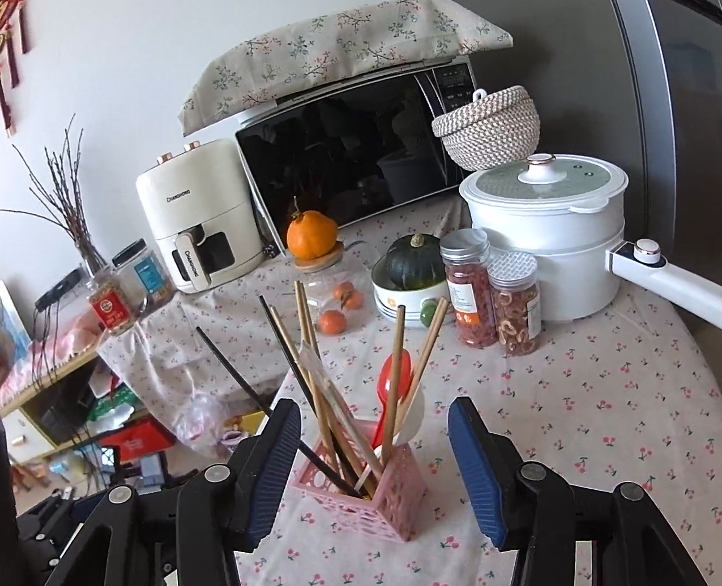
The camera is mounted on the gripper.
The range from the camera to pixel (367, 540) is 26.8cm.
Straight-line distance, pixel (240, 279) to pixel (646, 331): 71.9cm.
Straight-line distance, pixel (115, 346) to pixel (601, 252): 94.2cm.
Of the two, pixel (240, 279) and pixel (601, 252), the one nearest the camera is pixel (601, 252).
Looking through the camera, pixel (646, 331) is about 34.0cm away.
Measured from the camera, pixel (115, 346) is 67.1cm away.
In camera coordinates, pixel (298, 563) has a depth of 26.1cm.
